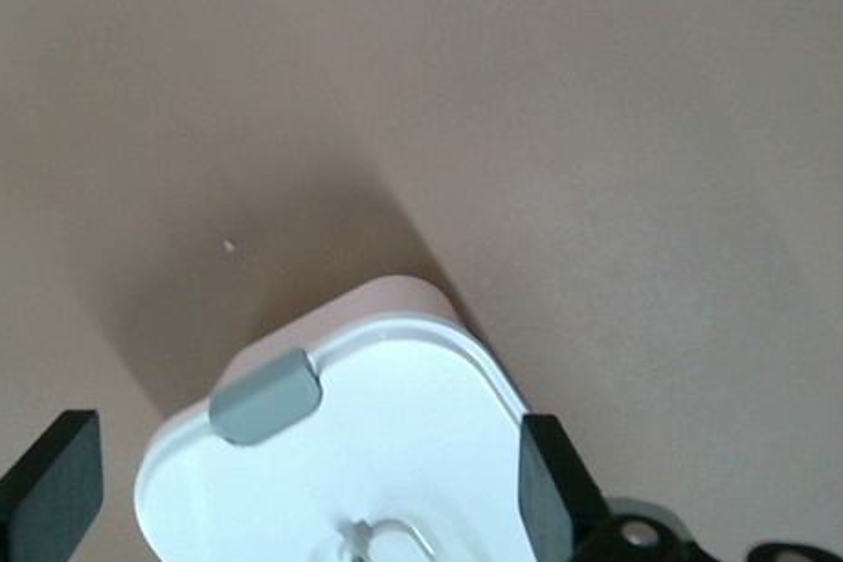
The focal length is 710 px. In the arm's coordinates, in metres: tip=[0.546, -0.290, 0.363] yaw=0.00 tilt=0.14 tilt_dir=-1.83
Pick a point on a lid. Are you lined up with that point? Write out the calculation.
Lid: at (368, 439)
Spot straight below the gripper: (358, 156)
Offset right in the picture ≈ 0.009 m
Offset up in the picture ≈ -0.135 m
Picture right, in the arm's axes = (cos(yaw), sin(yaw)) = (cos(0.00), sin(0.00)) = (1.000, 0.000)
Picture up, in the arm's axes = (-sin(yaw), cos(yaw)) = (0.000, 1.000)
Move = offset right × picture right + offset up × picture up = 0.009 × (1.000, 0.000) + (-0.135) × (0.000, 1.000) = (0.009, -0.135) m
Goal = tip + move = (0.546, -0.290) + (0.009, -0.135) = (0.555, -0.425) m
Length of the move = √(0.009² + (-0.135)²) = 0.135 m
Lined up (within 0.02 m)? 0.135 ≥ 0.02, so no
